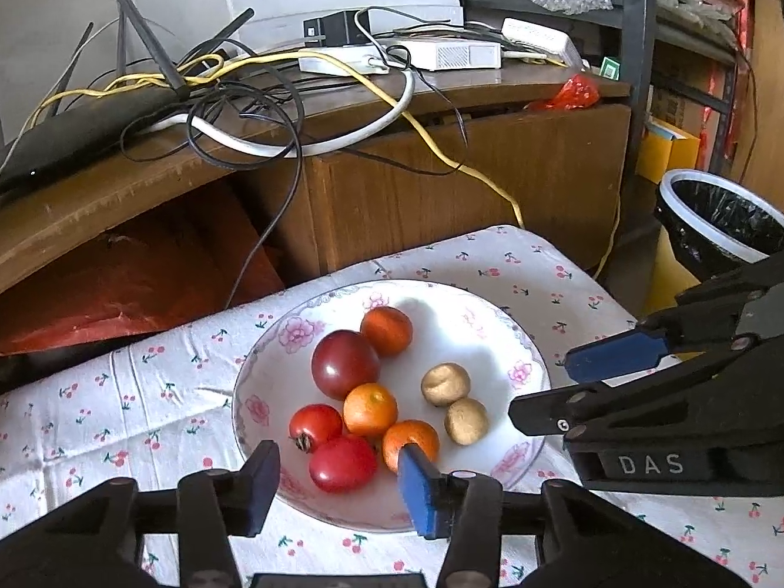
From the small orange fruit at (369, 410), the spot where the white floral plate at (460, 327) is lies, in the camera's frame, 7 centimeters right, 5 centimeters up and 6 centimeters forward.
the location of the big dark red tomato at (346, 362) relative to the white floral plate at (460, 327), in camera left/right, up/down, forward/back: 8 centimeters left, 2 centimeters down and 4 centimeters back
